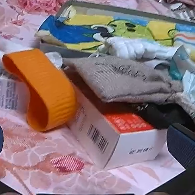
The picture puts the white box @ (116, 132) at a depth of 217 millimeters.
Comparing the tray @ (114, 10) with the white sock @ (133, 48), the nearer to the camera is the white sock.
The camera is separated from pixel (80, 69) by 244 millimeters.
